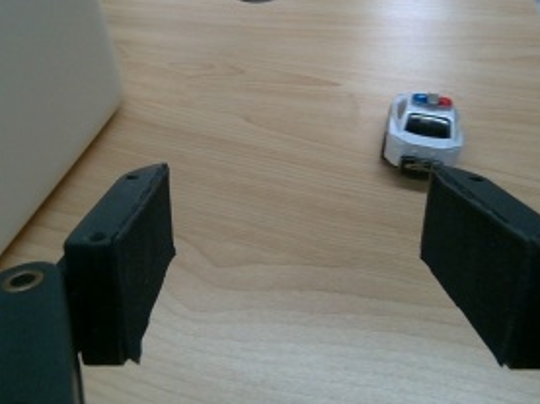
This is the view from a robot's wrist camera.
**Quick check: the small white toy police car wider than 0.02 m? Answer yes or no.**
Yes

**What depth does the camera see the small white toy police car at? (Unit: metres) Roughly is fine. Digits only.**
0.23

